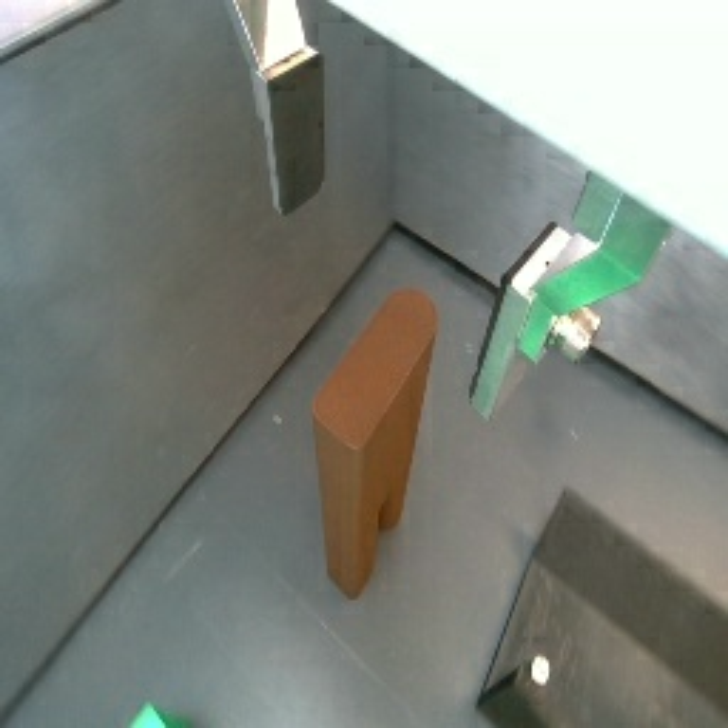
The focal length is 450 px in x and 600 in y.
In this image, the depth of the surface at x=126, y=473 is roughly 28 cm.
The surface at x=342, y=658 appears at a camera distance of 26 cm.
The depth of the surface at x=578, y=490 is 31 cm.
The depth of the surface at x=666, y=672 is 25 cm.
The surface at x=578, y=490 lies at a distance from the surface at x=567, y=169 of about 19 cm.
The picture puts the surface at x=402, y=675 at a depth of 26 cm.
